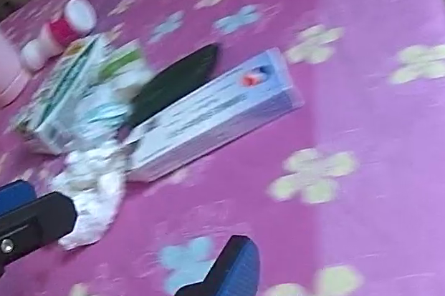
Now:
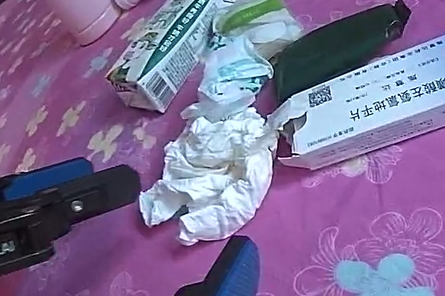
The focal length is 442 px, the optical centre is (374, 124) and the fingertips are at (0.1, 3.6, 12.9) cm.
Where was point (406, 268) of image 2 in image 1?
[206, 246]
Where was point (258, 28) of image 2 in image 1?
[120, 76]
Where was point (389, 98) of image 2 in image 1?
[196, 118]
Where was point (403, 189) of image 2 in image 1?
[209, 188]
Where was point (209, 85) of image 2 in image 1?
[78, 126]
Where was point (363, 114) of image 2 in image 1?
[177, 133]
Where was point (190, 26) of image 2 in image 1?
[75, 81]
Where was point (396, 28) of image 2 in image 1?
[212, 63]
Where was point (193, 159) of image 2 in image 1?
[70, 183]
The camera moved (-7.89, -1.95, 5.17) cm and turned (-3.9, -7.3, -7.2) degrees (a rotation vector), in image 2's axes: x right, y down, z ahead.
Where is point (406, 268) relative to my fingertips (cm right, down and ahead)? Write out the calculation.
Match in image 1: (206, 246)
Lens distortion: too large to triangulate
Estimated depth ~ 17.3 cm
Right of the camera ~ 1.3 cm
Down from the camera ~ 5.9 cm
Offset = (right, down, depth) - fingertips = (1.3, 5.9, 17.3) - (0.1, 3.6, 12.9) = (1.2, 2.3, 4.4) cm
Between the fingers? no
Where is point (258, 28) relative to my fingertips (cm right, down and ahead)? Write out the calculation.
Match in image 1: (120, 76)
Lens distortion: too large to triangulate
Estimated depth ~ 27.6 cm
Right of the camera ~ -7.6 cm
Down from the camera ~ -6.3 cm
Offset = (right, down, depth) - fingertips = (-7.6, -6.3, 27.6) - (0.1, 3.6, 12.9) = (-7.7, -9.9, 14.7) cm
Between the fingers? no
